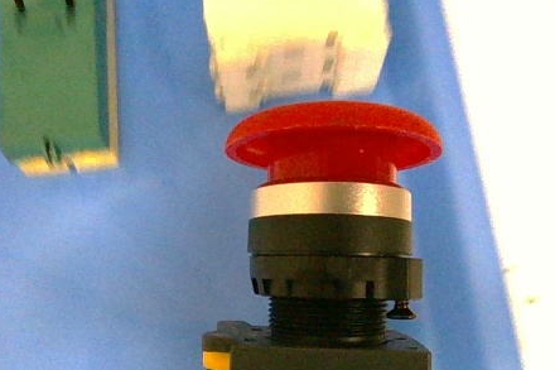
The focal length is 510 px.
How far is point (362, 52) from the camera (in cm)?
20.9
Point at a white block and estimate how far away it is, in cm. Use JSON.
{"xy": [298, 34], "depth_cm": 20.0}
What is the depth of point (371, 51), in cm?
20.9
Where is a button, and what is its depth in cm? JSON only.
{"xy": [334, 197], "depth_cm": 7.8}
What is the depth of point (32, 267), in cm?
21.8
